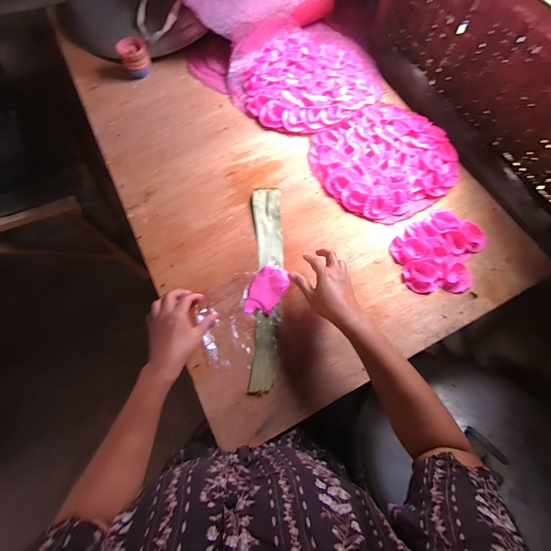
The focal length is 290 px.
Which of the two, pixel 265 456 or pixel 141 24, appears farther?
pixel 141 24

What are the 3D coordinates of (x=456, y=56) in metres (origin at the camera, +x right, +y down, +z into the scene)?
(0.463, -0.561, 0.740)

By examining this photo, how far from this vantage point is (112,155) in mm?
659

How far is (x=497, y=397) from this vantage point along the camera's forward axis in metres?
0.63

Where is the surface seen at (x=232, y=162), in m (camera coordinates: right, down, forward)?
(-0.100, -0.260, 0.668)

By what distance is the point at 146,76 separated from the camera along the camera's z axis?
2.467 feet

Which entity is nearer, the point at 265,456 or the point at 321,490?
the point at 321,490

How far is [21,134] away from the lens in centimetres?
92.0

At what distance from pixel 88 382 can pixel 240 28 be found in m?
1.53

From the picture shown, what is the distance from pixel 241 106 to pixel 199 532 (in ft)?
2.61

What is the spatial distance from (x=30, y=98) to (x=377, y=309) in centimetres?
119.8

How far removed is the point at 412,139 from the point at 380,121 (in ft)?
0.29

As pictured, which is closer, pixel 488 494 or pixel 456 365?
pixel 488 494

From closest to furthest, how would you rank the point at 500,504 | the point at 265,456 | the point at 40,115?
the point at 500,504 < the point at 265,456 < the point at 40,115

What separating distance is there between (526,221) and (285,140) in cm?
61.9

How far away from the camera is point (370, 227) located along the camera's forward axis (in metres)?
0.63

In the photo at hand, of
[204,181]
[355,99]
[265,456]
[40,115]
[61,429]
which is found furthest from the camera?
[61,429]

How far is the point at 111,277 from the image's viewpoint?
4.636ft

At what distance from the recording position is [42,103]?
0.92 m

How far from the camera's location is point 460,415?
23.84 inches

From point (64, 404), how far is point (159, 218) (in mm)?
1234

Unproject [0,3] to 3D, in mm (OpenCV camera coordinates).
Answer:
(-936, -927, 986)

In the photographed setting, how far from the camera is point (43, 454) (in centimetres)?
126.1
